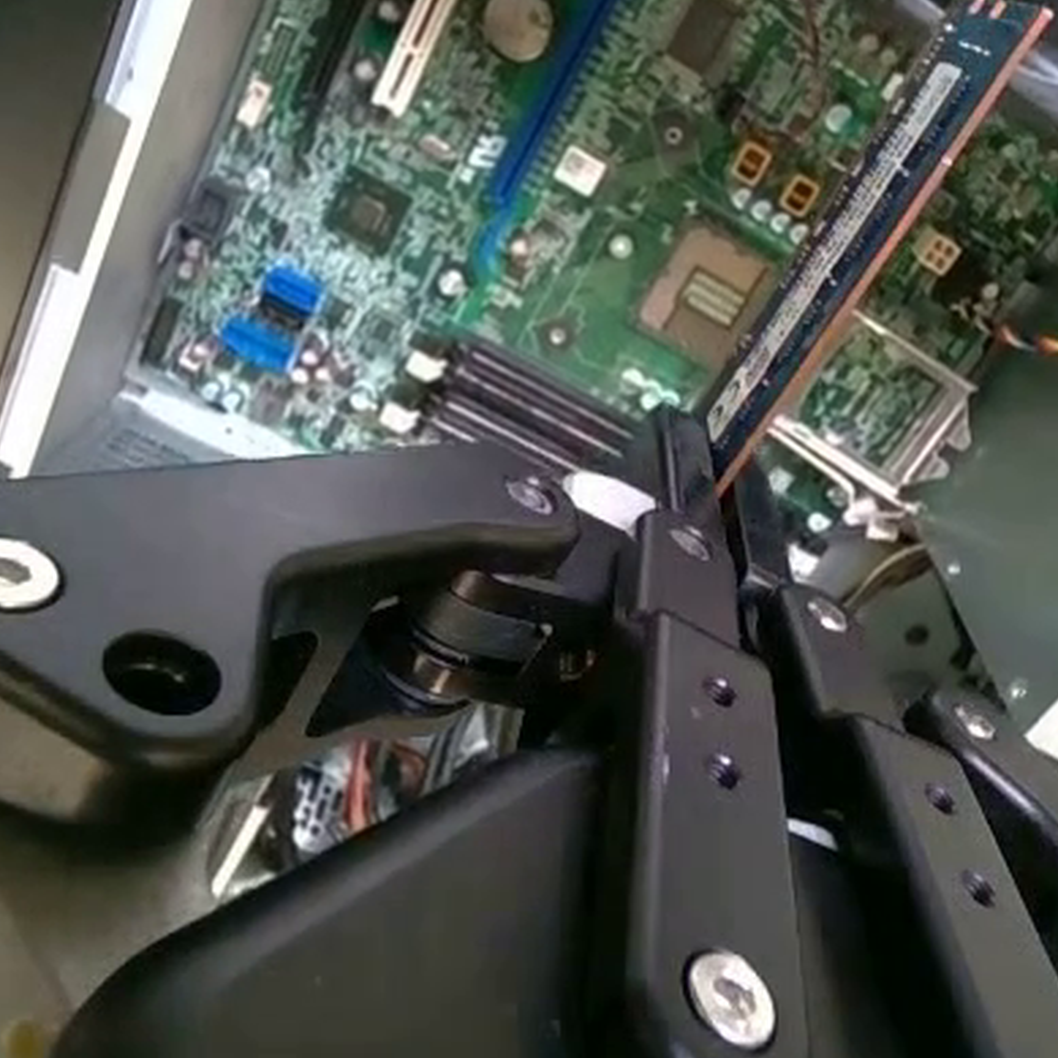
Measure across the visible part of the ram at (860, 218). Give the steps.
True size ≈ 6.5 cm
Opposite edges: (710, 439), (1009, 1)
Apparent size = √((1009 - 710)² + (439 - 1)²) = 530 px
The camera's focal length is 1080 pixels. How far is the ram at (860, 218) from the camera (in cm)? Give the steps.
Distance from the camera = focal length × true size / apparent size = 1080 × 6.5 / 530 = 13.2 cm
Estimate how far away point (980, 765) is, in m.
0.108
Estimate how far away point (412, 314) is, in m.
0.358
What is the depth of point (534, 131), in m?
0.326
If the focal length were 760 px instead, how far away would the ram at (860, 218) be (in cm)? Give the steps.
Distance from the camera = focal length × true size / apparent size = 760 × 6.5 / 530 = 9.3 cm
